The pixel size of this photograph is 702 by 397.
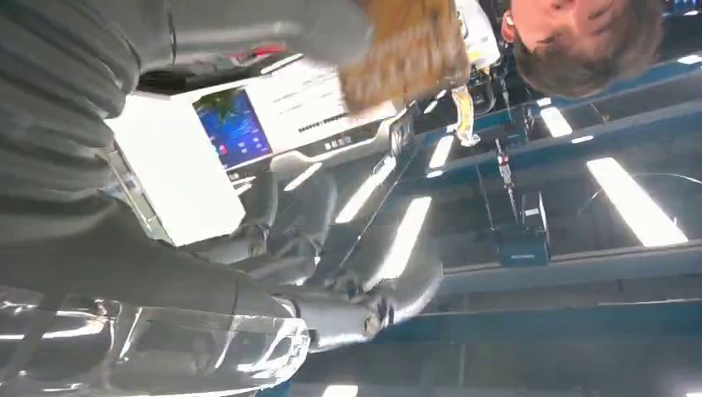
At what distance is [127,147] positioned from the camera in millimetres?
2766
